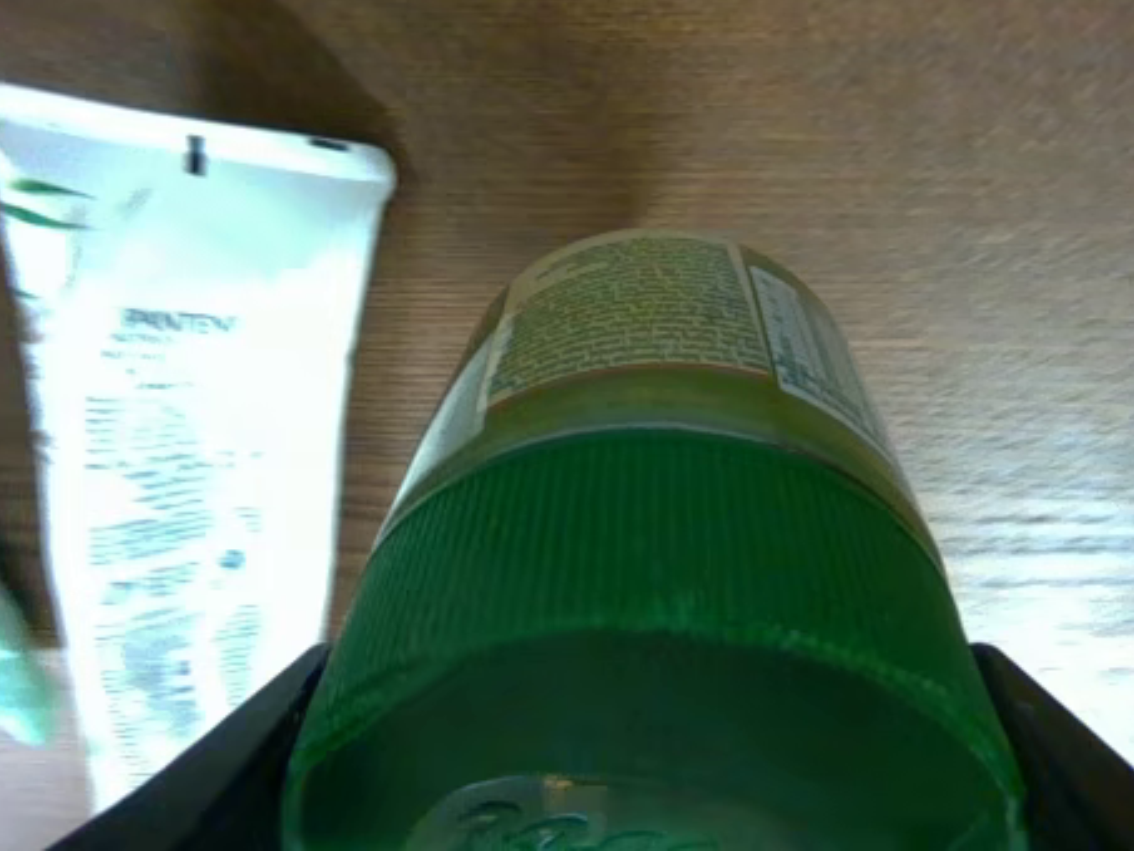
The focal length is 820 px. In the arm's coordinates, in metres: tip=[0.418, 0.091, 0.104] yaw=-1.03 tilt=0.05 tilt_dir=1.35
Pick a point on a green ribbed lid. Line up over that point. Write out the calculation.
Green ribbed lid: pixel (648, 525)
Spot straight below the gripper: (660, 354)
Offset right in the image ≈ 0.002 m
Offset up in the image ≈ 0.033 m, ignoring height (the point only appears below the landing spot because of the viewpoint)
Image right, in the arm's axes = (cos(yaw), sin(yaw)) = (cos(-1.03), sin(-1.03)) = (0.515, -0.857)
Image up, in the arm's axes = (-sin(yaw), cos(yaw)) = (0.857, 0.515)
Move = offset right × image right + offset up × image up = 0.002 × (0.515, -0.857) + 0.033 × (0.857, 0.515) = (0.029, 0.015) m
Goal = tip + move = (0.418, 0.091) + (0.029, 0.015) = (0.447, 0.106) m
Length of the move = √(0.029² + 0.015²) = 0.033 m
Lined up before moving (within 0.02 m)? 0.033 ≥ 0.02, so no
